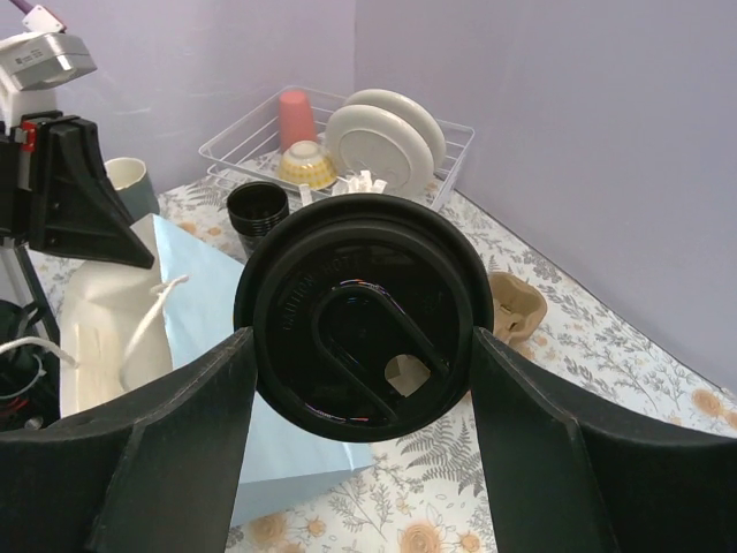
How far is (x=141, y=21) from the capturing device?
68.9cm

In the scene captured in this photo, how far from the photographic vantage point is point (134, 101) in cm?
75.5

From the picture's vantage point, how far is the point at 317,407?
6.12 inches

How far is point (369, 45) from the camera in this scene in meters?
0.946

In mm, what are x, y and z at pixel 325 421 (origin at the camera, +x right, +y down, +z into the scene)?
(-15, 47, 153)

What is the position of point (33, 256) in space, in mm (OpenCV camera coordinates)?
(-554, -42, 739)

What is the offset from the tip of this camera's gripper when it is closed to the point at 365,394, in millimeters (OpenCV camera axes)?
(0, 18, 0)

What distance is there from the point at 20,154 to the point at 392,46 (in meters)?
0.757

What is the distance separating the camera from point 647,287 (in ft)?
2.235

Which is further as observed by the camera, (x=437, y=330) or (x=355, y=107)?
(x=355, y=107)

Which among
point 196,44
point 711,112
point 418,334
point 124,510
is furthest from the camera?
point 196,44

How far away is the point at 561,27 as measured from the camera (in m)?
0.621

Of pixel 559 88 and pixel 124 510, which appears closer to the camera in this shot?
pixel 124 510

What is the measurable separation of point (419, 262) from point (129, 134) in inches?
32.17

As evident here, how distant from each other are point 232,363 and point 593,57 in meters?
0.677

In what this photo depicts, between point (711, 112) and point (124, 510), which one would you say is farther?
point (711, 112)

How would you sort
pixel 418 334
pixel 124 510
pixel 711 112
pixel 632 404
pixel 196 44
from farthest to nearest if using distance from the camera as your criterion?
pixel 196 44 → pixel 632 404 → pixel 711 112 → pixel 418 334 → pixel 124 510

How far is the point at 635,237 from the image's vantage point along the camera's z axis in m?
0.665

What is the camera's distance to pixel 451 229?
14.5cm

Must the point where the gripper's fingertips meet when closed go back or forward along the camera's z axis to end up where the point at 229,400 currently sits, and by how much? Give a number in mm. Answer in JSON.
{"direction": "back", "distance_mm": 34}

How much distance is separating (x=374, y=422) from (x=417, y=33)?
849mm

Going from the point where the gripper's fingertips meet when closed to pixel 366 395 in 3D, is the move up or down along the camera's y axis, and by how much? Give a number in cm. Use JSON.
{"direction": "down", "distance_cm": 1.9}

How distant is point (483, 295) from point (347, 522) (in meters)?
0.453

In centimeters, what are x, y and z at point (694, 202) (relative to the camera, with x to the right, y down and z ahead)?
(42.4, -10.3, 58.1)

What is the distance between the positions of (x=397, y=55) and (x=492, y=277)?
50.9 centimetres

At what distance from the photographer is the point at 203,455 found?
0.319ft

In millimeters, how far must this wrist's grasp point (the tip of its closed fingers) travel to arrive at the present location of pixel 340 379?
17
